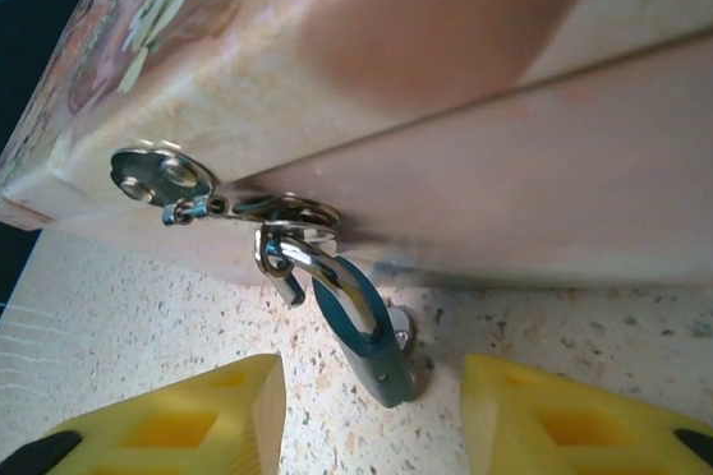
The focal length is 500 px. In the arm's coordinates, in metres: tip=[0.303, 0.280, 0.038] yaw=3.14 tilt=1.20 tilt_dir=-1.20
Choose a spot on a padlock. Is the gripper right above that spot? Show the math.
Padlock: at (366, 324)
Going straight down, the gripper lands at: (462, 402)
Error right in the picture: about 0.002 m
Error up in the picture: about 0.010 m
Picture right, in the arm's axes = (cos(yaw), sin(yaw)) = (cos(3.14), sin(3.14)) = (-1.000, 0.002)
Picture up, in the arm's axes = (-sin(yaw), cos(yaw)) = (-0.002, -1.000)
Move = error right * picture right + error up * picture up = 0.002 * (-1.000, 0.002) + 0.010 * (-0.002, -1.000) = (-0.002, -0.010) m
Goal = tip + move = (0.303, 0.280) + (-0.002, -0.010) = (0.301, 0.270) m
Length of the move = sqrt((-0.002)^2 + (-0.010)^2) = 0.010 m
Lined up (within 0.02 m)? 0.010 < 0.02, so yes
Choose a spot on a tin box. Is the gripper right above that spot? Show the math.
Tin box: at (491, 22)
Going straight down, the gripper lands at: (462, 402)
Error right in the picture: about 0.055 m
Error up in the picture: about 0.012 m
Picture right, in the arm's axes = (cos(yaw), sin(yaw)) = (cos(3.14), sin(3.14)) = (-1.000, 0.002)
Picture up, in the arm's axes = (-sin(yaw), cos(yaw)) = (-0.002, -1.000)
Move = error right * picture right + error up * picture up = 0.055 * (-1.000, 0.002) + 0.012 * (-0.002, -1.000) = (-0.055, -0.012) m
Goal = tip + move = (0.303, 0.280) + (-0.055, -0.012) = (0.248, 0.268) m
Length of the move = sqrt((-0.055)^2 + (-0.012)^2) = 0.056 m
Lined up (within 0.02 m)? 0.056 >= 0.02, so no
